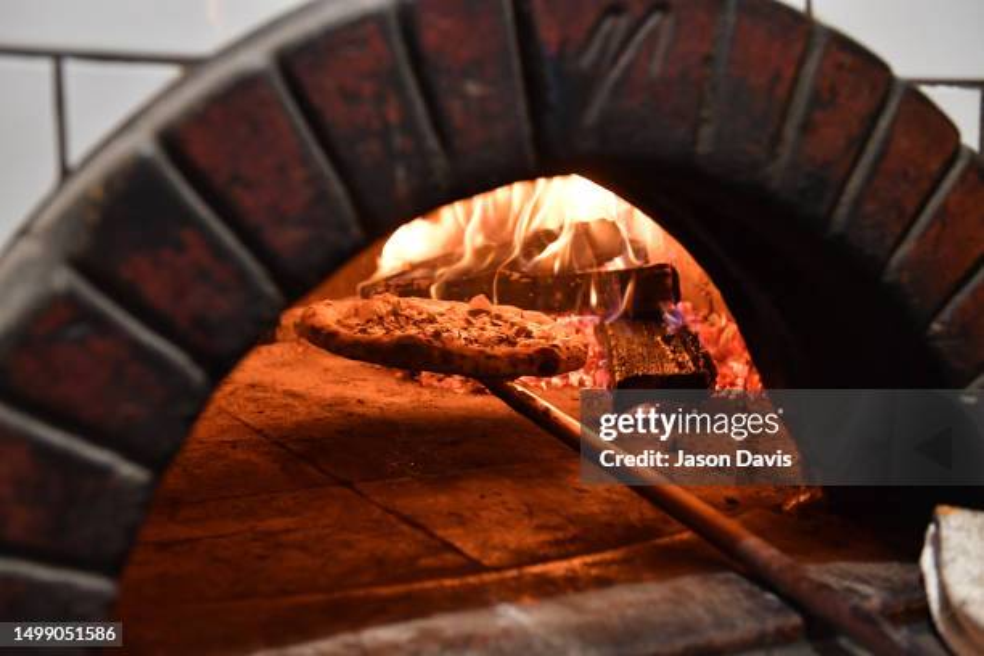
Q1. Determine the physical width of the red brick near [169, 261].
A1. Around 9.3 cm

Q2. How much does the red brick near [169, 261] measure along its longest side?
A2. Around 17.1 cm

